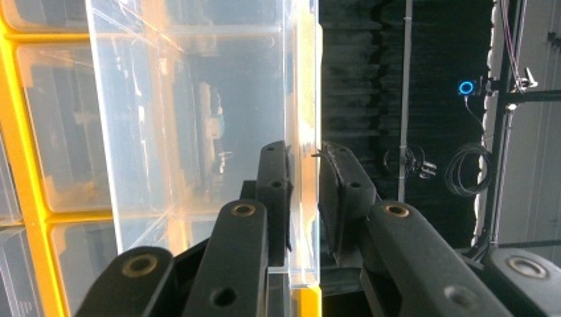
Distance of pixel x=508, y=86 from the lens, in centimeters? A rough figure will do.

123 centimeters

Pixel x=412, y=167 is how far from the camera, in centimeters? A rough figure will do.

217 centimeters

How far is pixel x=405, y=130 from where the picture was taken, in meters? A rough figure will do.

2.19 meters

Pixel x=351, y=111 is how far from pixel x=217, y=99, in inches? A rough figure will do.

82 inches

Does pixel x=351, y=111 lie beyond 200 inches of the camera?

no

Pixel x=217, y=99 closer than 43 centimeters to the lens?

yes

